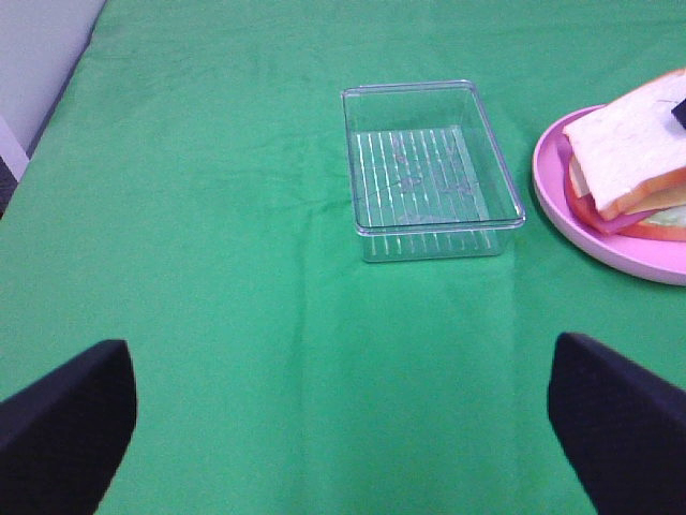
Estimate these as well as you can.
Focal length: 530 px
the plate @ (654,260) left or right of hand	right
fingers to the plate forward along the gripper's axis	297 mm
